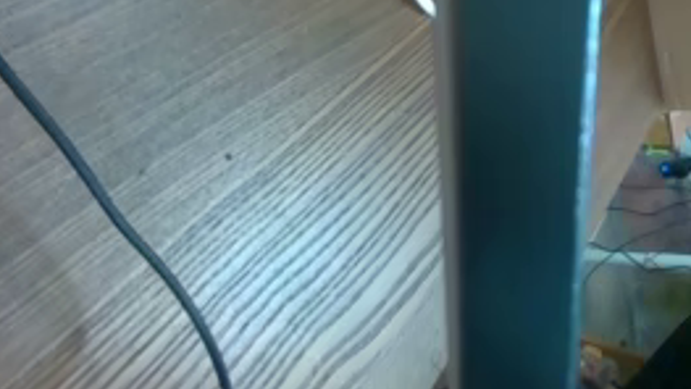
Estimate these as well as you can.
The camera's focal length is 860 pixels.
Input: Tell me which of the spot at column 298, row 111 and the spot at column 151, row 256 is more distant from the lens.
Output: It's the spot at column 298, row 111.
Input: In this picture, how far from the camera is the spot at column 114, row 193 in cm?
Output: 35.6 centimeters.
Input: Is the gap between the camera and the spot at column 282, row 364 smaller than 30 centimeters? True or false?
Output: false
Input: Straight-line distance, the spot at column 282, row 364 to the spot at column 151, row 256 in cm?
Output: It's about 10.0 centimeters.
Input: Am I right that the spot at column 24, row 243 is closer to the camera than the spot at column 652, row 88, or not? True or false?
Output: true
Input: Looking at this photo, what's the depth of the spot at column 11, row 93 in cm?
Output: Around 32.0 centimeters.
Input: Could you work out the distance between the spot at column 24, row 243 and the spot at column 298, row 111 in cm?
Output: Best guess: 14.7 centimeters.
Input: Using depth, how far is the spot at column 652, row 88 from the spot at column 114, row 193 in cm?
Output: roughly 65.0 centimeters
